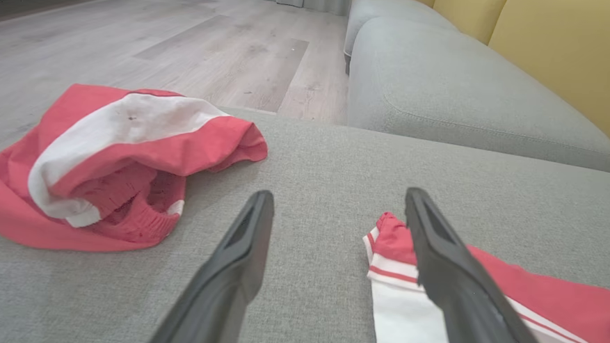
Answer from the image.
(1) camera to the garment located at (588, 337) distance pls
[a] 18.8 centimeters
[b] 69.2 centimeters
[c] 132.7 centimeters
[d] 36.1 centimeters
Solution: a
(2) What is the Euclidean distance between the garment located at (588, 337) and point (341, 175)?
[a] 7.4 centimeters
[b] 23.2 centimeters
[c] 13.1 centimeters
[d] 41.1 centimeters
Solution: b
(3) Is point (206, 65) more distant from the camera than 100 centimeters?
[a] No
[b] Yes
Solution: b
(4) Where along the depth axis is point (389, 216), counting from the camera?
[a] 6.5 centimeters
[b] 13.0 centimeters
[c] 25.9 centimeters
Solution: c
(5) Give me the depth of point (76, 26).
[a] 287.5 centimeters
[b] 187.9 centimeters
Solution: b
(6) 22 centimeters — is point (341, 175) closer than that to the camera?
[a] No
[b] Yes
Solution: a
